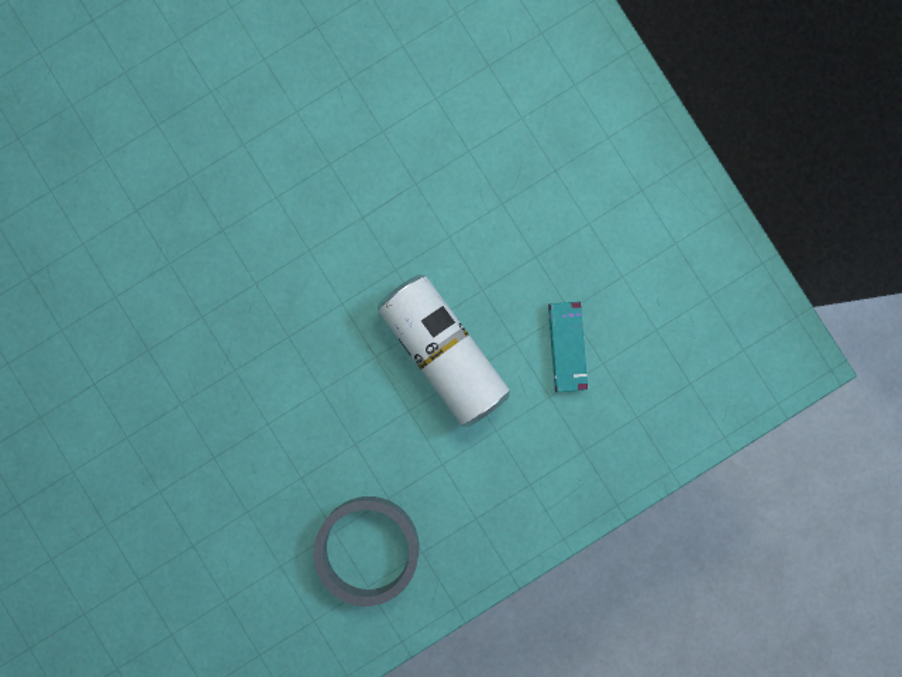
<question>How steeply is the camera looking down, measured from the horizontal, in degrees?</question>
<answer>88</answer>
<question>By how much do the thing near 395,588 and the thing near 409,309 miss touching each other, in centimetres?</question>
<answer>9.4</answer>
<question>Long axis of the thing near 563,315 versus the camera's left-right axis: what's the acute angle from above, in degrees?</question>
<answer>86</answer>
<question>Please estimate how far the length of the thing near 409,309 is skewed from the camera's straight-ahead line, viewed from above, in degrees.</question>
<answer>33</answer>
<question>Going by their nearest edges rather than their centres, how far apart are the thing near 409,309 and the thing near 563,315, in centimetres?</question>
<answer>4.4</answer>
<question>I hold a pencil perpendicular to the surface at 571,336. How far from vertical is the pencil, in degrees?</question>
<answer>0</answer>
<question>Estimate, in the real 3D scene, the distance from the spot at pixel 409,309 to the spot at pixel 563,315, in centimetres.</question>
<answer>14.2</answer>
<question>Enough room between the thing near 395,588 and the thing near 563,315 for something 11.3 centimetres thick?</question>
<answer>yes</answer>
